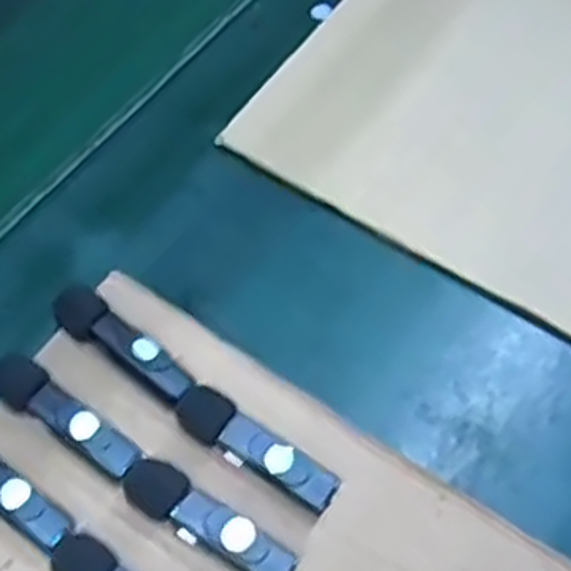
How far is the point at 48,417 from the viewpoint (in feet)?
1.158

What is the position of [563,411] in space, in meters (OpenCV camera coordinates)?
(0.114, 0.052, 0.417)

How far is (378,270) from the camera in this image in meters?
0.445

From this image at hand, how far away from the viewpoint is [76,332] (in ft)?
1.229

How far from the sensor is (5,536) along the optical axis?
1.120 feet

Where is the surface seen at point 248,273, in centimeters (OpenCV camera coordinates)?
(-1.7, -0.5, 43.6)

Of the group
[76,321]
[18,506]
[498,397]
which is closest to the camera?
[18,506]

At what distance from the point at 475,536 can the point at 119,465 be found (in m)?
0.130

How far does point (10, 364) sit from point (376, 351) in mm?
156

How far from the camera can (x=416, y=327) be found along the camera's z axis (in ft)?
1.417

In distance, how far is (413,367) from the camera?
1.381ft

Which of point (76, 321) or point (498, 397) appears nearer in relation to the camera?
point (76, 321)

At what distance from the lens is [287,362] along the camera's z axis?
0.419 m

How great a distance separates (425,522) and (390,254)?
0.135 m

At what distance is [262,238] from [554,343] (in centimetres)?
13.4

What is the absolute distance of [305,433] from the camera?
376 millimetres

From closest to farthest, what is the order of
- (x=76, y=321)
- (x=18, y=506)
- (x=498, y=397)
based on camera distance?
(x=18, y=506) < (x=76, y=321) < (x=498, y=397)

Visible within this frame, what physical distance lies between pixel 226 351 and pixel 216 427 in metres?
0.040

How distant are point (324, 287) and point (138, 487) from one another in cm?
13.5

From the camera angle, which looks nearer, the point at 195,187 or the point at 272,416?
the point at 272,416

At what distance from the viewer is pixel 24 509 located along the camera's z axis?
0.332 metres

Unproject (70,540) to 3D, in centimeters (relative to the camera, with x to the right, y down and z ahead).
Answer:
(-7.4, 8.7, 33.1)
